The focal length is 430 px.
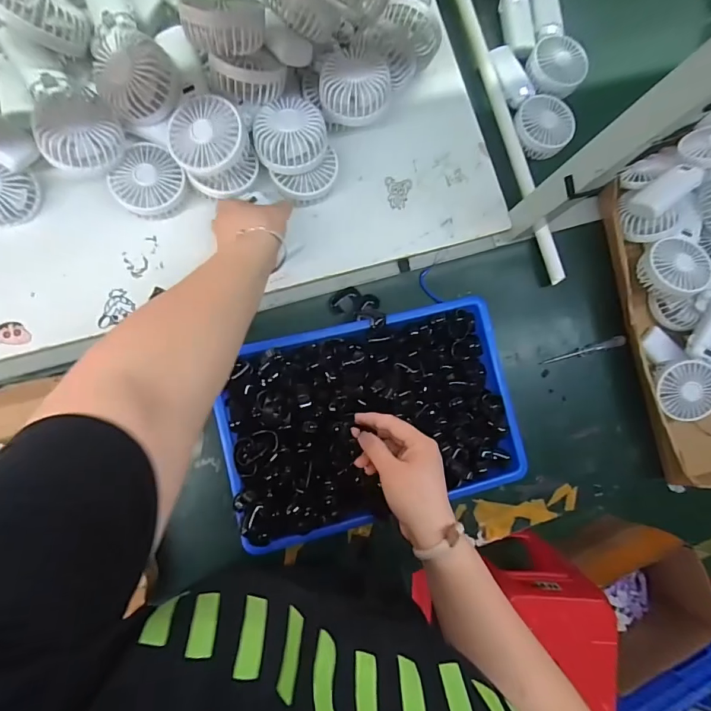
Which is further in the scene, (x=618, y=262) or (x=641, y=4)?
(x=641, y=4)

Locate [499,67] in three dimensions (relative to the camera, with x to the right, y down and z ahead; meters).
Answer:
(0.214, -0.429, 0.643)

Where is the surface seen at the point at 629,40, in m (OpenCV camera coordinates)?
(0.490, -0.563, 0.770)

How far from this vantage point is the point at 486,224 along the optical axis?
61.1cm

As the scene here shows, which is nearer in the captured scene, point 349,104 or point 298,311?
point 349,104

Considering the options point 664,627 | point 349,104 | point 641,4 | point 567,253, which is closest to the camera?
point 349,104

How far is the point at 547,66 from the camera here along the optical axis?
0.636 m

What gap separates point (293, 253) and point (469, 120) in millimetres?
323

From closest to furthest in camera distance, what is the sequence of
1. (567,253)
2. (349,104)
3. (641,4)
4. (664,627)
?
(349,104) < (567,253) < (641,4) < (664,627)

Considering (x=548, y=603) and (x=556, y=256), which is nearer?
(x=556, y=256)

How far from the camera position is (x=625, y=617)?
1.251 meters

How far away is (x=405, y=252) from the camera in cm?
60.3

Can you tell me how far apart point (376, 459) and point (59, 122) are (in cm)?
50.1

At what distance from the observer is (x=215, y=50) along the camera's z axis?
0.474 meters

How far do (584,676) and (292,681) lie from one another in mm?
920

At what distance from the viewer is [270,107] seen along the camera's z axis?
0.512m

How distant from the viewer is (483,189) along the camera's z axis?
0.615 meters

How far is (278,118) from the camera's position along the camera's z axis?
50.3 centimetres

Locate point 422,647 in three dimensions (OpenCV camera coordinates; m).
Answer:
(0.042, 0.180, 0.266)

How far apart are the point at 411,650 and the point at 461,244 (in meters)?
0.519

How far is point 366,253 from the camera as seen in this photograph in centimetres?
59.9

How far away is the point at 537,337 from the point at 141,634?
602mm

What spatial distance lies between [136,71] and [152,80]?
1.7 centimetres
